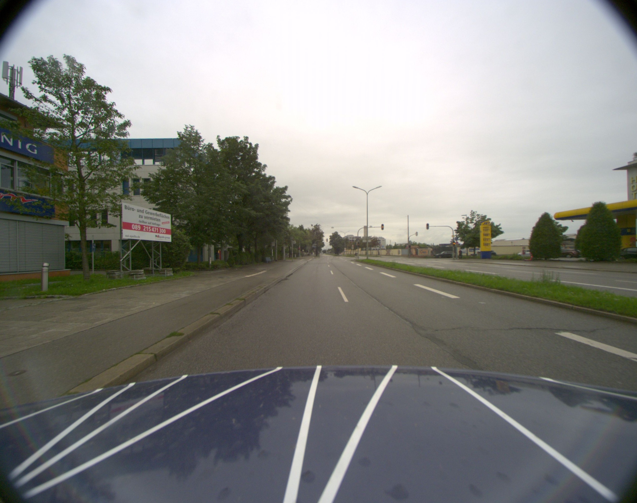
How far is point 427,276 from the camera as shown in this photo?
1228 cm

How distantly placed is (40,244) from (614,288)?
1096 inches

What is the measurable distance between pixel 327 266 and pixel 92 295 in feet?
72.1

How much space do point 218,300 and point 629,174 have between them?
6413 cm

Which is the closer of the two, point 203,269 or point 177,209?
point 177,209

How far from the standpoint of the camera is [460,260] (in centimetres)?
3688

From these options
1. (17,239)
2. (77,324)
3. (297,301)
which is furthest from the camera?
(17,239)

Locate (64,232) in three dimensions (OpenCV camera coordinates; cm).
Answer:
(-1576, -129, 1380)

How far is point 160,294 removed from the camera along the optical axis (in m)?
8.40

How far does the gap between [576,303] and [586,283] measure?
790 cm

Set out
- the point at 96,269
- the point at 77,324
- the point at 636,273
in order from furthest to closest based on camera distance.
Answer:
the point at 96,269
the point at 636,273
the point at 77,324

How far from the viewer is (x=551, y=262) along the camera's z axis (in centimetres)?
2383

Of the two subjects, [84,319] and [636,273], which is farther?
[636,273]

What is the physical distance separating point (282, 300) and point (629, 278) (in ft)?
66.1

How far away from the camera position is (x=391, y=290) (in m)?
9.63

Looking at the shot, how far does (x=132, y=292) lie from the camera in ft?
27.7

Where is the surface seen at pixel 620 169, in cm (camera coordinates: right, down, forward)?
(5031, -1405, 3737)

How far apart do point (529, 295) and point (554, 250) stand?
26.7 meters

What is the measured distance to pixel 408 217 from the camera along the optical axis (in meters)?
61.5

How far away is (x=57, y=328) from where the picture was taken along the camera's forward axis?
4644mm

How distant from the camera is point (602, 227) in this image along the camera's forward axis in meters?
20.1

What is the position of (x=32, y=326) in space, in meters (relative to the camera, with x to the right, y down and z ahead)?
(-5.99, 1.52, 4.66)
